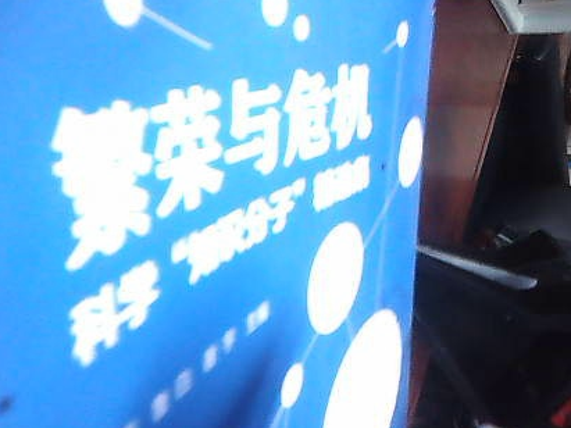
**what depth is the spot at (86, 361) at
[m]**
0.087 m

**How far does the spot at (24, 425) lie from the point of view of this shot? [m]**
0.080 m

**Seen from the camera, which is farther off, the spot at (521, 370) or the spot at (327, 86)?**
the spot at (521, 370)

